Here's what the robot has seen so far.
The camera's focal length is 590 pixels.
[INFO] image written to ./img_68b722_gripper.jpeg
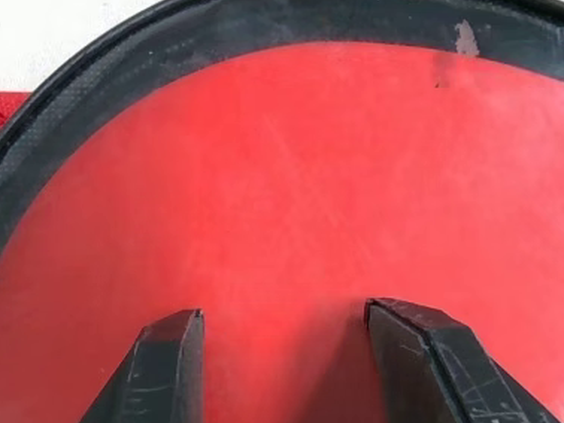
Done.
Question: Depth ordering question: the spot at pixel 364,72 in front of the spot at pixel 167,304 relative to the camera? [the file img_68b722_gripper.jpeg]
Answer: no

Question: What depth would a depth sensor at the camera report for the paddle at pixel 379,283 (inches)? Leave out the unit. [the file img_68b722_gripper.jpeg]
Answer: 4.2

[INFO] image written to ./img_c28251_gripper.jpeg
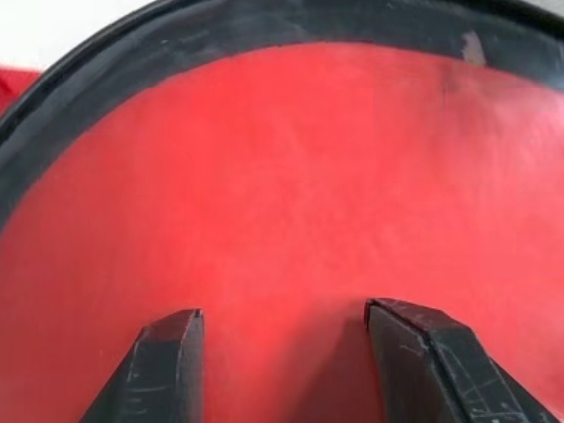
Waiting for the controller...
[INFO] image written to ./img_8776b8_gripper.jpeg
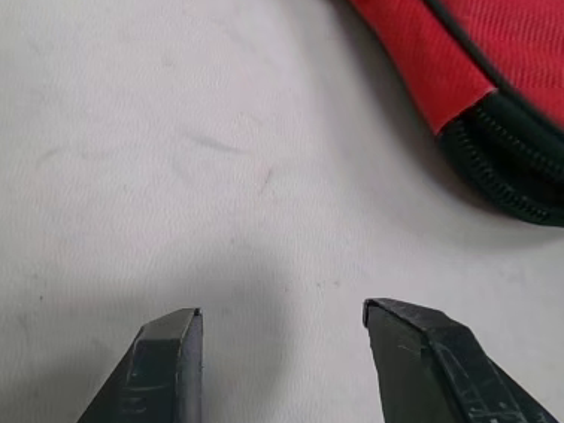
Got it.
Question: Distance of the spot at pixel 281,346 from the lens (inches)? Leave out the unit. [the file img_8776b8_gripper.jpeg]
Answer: 4.8

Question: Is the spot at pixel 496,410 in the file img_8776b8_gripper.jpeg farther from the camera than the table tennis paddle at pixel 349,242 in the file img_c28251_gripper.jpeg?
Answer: no

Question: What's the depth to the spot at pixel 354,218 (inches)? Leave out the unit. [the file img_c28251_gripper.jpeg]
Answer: 4.5

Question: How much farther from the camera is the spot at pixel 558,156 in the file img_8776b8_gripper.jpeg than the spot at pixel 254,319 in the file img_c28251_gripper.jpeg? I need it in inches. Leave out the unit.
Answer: 1.5

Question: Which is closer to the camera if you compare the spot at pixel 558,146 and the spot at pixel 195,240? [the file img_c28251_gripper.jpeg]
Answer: spot at pixel 195,240

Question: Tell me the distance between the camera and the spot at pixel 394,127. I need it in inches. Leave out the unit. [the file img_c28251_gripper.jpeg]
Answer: 5.0

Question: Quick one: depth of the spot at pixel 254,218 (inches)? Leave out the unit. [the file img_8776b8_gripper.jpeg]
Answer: 5.2

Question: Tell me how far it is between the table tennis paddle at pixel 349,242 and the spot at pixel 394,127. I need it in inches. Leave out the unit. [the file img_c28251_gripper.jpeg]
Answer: 1.2

